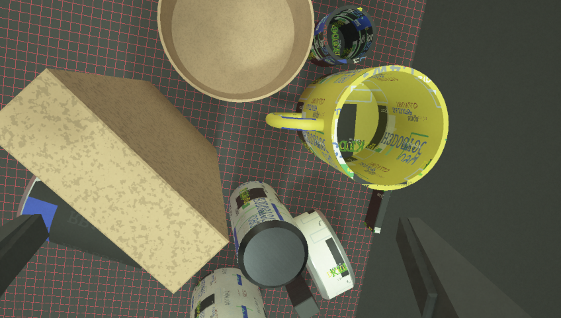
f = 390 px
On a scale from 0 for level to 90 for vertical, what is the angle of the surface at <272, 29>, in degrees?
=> 0°.
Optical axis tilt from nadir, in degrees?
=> 15°.
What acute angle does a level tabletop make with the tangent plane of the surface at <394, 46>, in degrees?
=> 0°.
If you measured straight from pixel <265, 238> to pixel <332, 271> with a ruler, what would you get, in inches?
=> 3.9 in.
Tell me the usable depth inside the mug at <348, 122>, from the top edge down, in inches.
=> 4.6 in.
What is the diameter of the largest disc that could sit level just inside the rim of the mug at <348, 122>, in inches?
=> 3.4 in.
